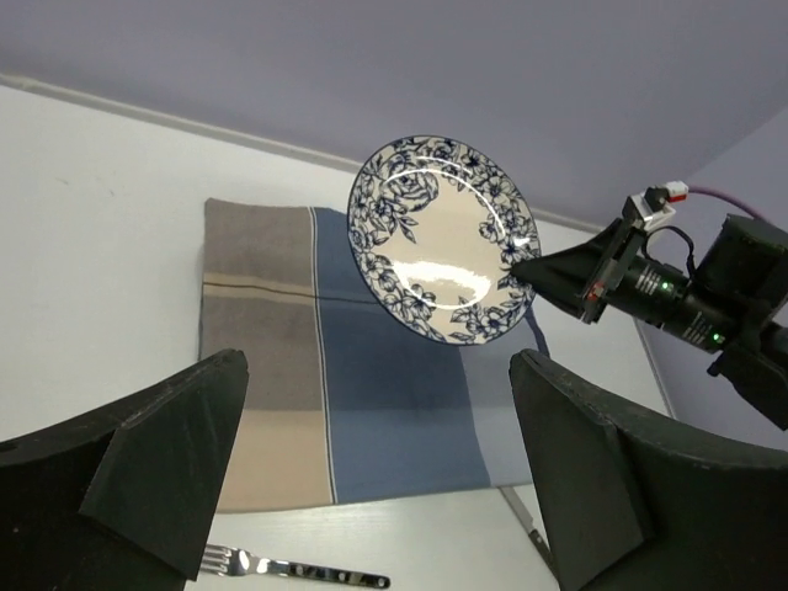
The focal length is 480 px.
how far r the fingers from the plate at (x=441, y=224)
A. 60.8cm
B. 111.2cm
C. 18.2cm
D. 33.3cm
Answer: D
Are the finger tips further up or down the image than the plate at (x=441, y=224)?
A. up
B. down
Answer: B
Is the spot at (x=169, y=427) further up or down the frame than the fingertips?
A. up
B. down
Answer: B
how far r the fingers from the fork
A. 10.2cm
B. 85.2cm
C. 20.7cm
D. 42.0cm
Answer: D
